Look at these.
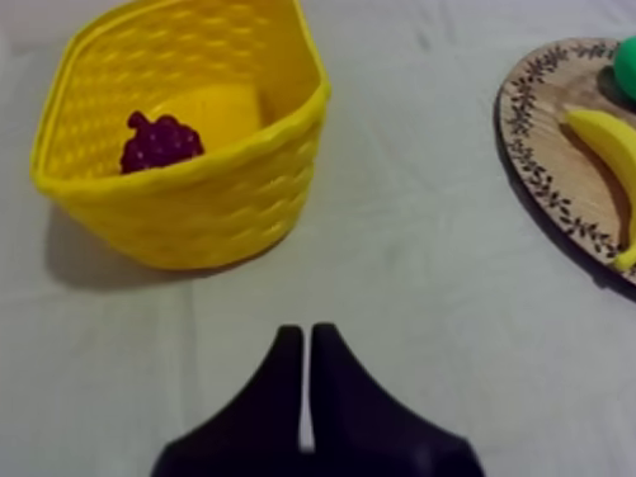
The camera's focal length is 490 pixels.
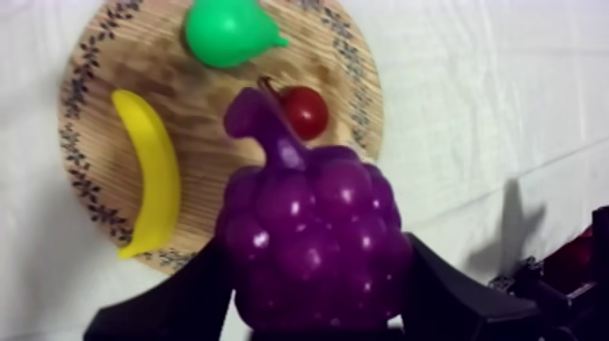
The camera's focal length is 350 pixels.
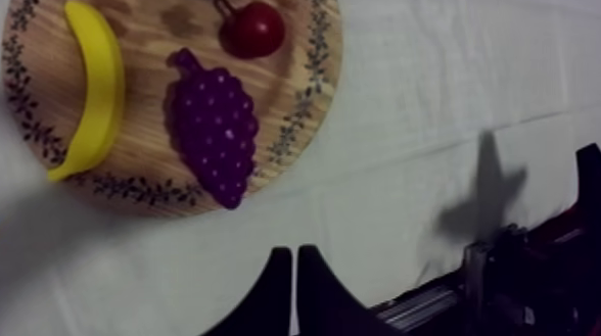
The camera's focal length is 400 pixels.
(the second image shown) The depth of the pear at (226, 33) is 25.7 centimetres.
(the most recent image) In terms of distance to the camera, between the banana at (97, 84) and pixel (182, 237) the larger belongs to pixel (182, 237).
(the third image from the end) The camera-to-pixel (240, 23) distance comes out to 40.4 centimetres.
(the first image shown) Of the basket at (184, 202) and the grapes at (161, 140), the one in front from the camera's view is the basket.
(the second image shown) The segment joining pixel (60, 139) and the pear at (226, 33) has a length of 19.2 centimetres.
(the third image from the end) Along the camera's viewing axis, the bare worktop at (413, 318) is 30.5 centimetres out.
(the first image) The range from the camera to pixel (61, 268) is 35.5 centimetres.
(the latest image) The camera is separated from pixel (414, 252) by 45.5 centimetres.
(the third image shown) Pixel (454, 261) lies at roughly 48.2 centimetres from the camera.
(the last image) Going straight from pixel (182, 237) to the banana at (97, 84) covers 16.2 centimetres.
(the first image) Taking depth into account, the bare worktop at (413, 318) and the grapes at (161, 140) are 21.9 centimetres apart.
